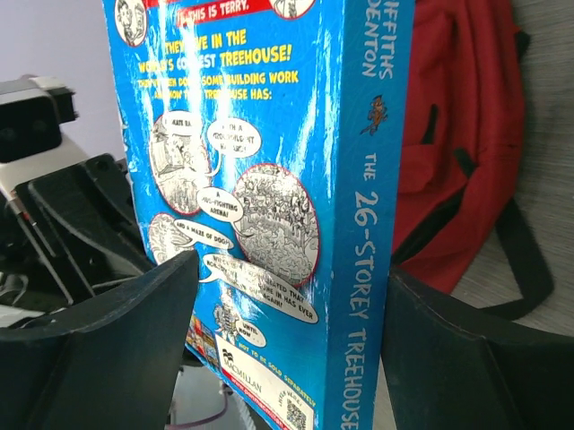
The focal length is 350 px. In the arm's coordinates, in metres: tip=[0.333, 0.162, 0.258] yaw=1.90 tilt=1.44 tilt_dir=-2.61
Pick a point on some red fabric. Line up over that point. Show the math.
Red fabric: pixel (465, 72)
Going straight down, the gripper lands at: (281, 257)
Gap right in the image ≈ 0.011 m
Gap up in the image ≈ 0.228 m
Image right, in the arm's axes = (cos(yaw), sin(yaw)) = (cos(1.90), sin(1.90)) = (-0.323, 0.946)
Image up, in the arm's axes = (-sin(yaw), cos(yaw)) = (-0.946, -0.323)
Move = gap right × image right + gap up × image up = 0.011 × (-0.323, 0.946) + 0.228 × (-0.946, -0.323) = (-0.219, -0.063) m
Target = tip + move = (0.333, 0.162) + (-0.219, -0.063) = (0.114, 0.099) m
Length of the move = √((-0.219)² + (-0.063)²) = 0.228 m
Lined up before moving (within 0.02 m)? 0.228 ≥ 0.02, so no
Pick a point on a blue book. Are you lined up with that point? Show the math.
Blue book: pixel (262, 107)
Going straight down, the gripper lands at: (281, 257)
Gap right in the image ≈ 0.043 m (as if seen from straight overhead; perspective puts the point's pixel left of the landing spot)
Gap up in the image ≈ 0.031 m
Image right, in the arm's axes = (cos(yaw), sin(yaw)) = (cos(1.90), sin(1.90)) = (-0.323, 0.946)
Image up, in the arm's axes = (-sin(yaw), cos(yaw)) = (-0.946, -0.323)
Move = gap right × image right + gap up × image up = 0.043 × (-0.323, 0.946) + 0.031 × (-0.946, -0.323) = (-0.043, 0.031) m
Target = tip + move = (0.333, 0.162) + (-0.043, 0.031) = (0.290, 0.193) m
Length of the move = √((-0.043)² + 0.031²) = 0.053 m
Lined up (within 0.02 m)? 0.053 ≥ 0.02, so no
